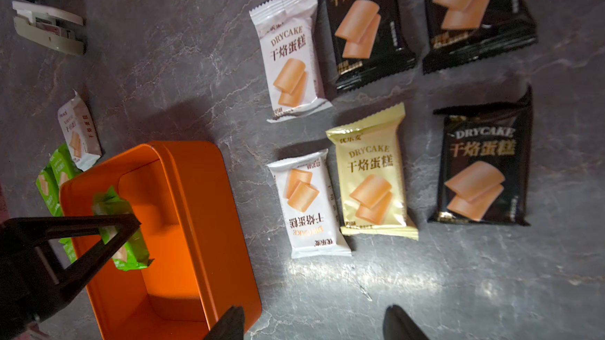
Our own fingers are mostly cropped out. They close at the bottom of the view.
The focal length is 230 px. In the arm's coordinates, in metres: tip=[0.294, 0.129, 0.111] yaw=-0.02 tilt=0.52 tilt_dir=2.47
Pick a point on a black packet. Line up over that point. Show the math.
Black packet: pixel (487, 131)
Where the gripper would land: (366, 237)
Offset right in the image ≈ 0.067 m
Offset up in the image ≈ 0.076 m
Image right, in the arm's axes = (cos(yaw), sin(yaw)) = (cos(-0.02), sin(-0.02)) = (1.000, -0.020)
Image up, in the arm's axes = (-sin(yaw), cos(yaw)) = (0.020, 1.000)
Move = offset right × image right + offset up × image up = 0.067 × (1.000, -0.020) + 0.076 × (0.020, 1.000) = (0.069, 0.075) m
Target = tip + move = (0.294, 0.129) + (0.069, 0.075) = (0.363, 0.204) m
Length of the move = √(0.069² + 0.075²) = 0.102 m
Lined up before the move (within 0.02 m)? 0.102 ≥ 0.02, so no
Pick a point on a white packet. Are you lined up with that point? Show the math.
White packet: pixel (316, 237)
Where the gripper would land: (366, 237)
Offset right in the image ≈ -0.038 m
Offset up in the image ≈ 0.000 m
Image right, in the arm's axes = (cos(yaw), sin(yaw)) = (cos(-0.02), sin(-0.02)) = (1.000, -0.020)
Image up, in the arm's axes = (-sin(yaw), cos(yaw)) = (0.020, 1.000)
Move = offset right × image right + offset up × image up = -0.038 × (1.000, -0.020) + 0.000 × (0.020, 1.000) = (-0.038, 0.001) m
Target = tip + move = (0.294, 0.129) + (-0.038, 0.001) = (0.256, 0.130) m
Length of the move = √((-0.038)² + 0.001²) = 0.038 m
Lined up (within 0.02 m)? 0.038 ≥ 0.02, so no
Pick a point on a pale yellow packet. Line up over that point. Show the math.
Pale yellow packet: pixel (364, 141)
Where the gripper would land: (366, 237)
Offset right in the image ≈ -0.001 m
Offset up in the image ≈ 0.071 m
Image right, in the arm's axes = (cos(yaw), sin(yaw)) = (cos(-0.02), sin(-0.02)) = (1.000, -0.020)
Image up, in the arm's axes = (-sin(yaw), cos(yaw)) = (0.020, 1.000)
Move = offset right × image right + offset up × image up = -0.001 × (1.000, -0.020) + 0.071 × (0.020, 1.000) = (0.000, 0.071) m
Target = tip + move = (0.294, 0.129) + (0.000, 0.071) = (0.294, 0.200) m
Length of the move = √(0.000² + 0.071²) = 0.071 m
Lined up before the move (within 0.02 m)? 0.071 ≥ 0.02, so no
